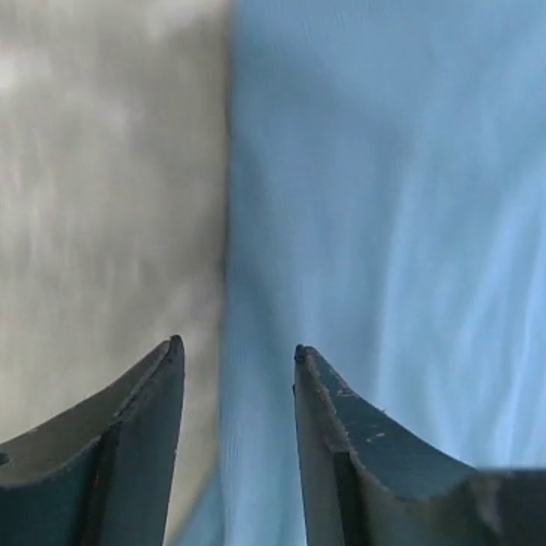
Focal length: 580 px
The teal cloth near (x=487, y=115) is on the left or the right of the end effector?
Right
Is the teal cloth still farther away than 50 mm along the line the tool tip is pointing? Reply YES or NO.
YES
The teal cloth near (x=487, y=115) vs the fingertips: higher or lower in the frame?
Higher
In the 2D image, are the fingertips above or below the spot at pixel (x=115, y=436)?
Above
